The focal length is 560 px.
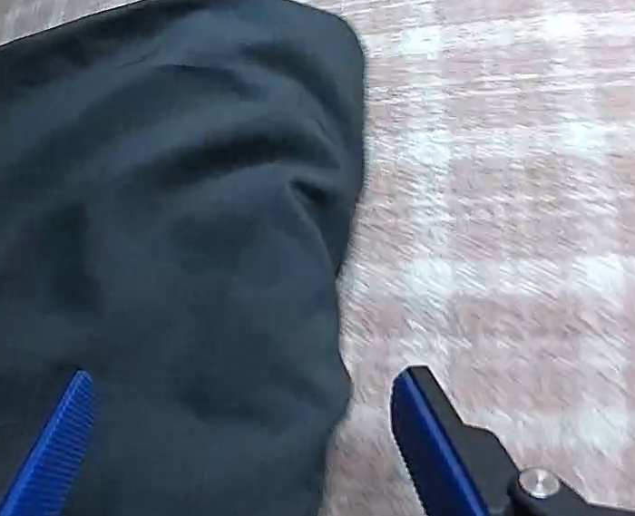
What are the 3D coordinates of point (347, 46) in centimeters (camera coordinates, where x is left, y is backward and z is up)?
(-1.1, -16.6, 6.6)

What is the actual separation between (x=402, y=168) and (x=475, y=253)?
3.3 centimetres

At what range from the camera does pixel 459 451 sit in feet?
0.286

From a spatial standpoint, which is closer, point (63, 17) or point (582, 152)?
point (582, 152)

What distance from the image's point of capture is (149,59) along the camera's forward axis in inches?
7.31

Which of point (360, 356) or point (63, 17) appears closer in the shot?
point (360, 356)

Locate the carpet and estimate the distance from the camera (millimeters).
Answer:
(557, 77), 145 millimeters

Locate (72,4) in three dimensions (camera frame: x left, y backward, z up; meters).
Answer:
(0.125, -0.248, 0.133)

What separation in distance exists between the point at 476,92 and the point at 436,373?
8.0cm

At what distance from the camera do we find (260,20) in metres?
0.173

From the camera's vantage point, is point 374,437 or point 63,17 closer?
point 374,437

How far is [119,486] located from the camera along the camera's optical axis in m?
0.142

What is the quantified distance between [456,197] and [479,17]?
0.202 feet

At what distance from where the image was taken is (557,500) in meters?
0.073

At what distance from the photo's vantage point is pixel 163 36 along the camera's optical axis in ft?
0.610

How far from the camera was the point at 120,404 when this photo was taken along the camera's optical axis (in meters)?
0.150

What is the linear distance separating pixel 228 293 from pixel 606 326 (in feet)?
0.329

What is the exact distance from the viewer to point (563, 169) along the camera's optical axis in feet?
0.454
